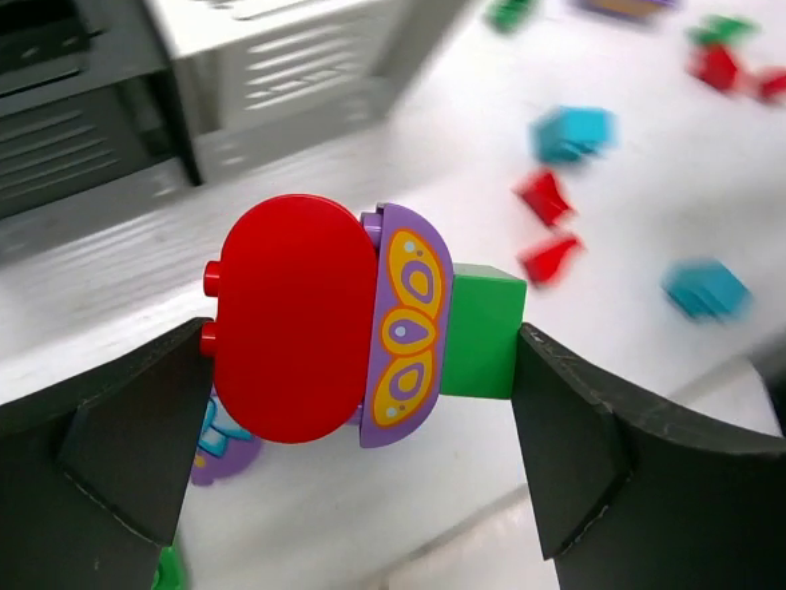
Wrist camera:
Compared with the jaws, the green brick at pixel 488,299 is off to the right.
